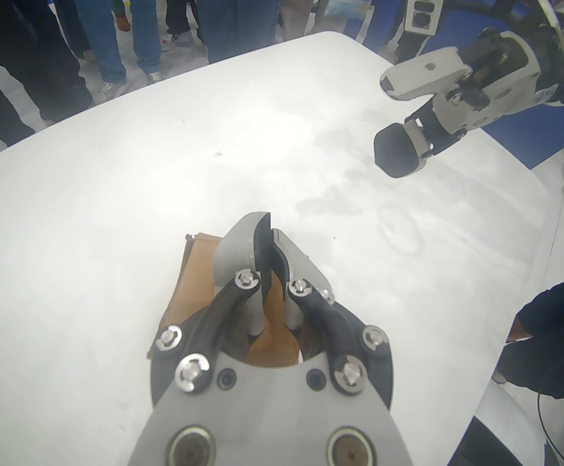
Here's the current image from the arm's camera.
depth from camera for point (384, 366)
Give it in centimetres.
6.7 centimetres
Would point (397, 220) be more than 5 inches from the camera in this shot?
yep
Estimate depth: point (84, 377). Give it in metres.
0.167 metres
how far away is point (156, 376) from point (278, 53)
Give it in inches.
20.8 inches
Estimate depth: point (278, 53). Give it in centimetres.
40.4 centimetres
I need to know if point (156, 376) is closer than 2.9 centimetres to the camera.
nope
